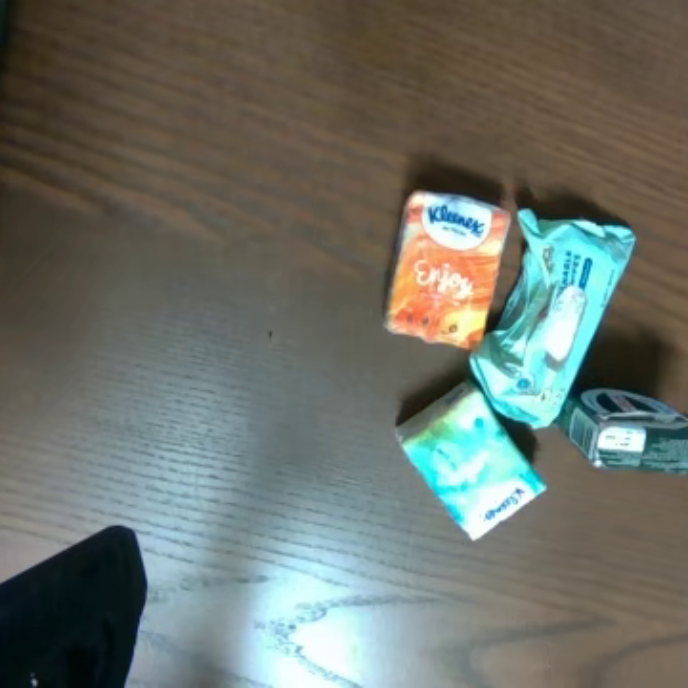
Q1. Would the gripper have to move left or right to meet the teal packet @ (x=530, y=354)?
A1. right

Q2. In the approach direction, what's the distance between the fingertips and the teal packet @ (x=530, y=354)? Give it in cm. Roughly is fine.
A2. around 22 centimeters

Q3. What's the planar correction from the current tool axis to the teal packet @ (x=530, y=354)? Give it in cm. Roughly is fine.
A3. right: 5 centimeters, down: 8 centimeters

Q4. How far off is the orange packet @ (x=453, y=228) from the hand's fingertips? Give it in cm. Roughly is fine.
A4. around 24 centimeters

